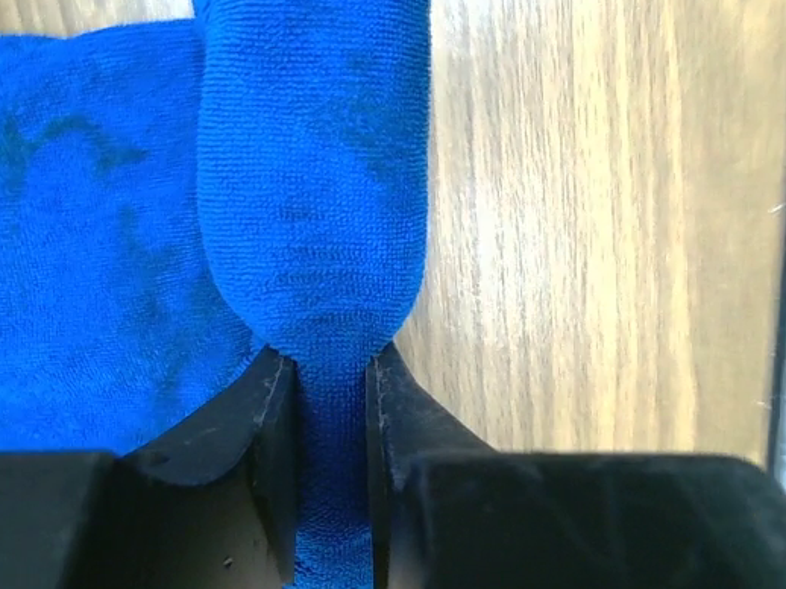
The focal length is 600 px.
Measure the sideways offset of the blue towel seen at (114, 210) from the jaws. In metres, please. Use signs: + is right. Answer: -0.057
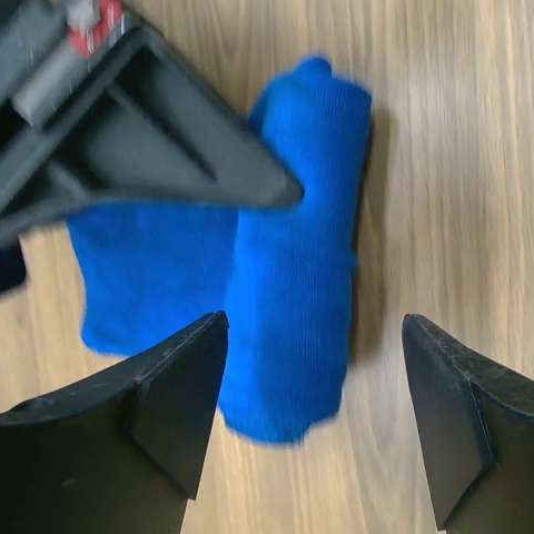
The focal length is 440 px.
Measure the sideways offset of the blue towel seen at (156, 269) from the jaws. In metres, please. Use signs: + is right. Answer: -0.100
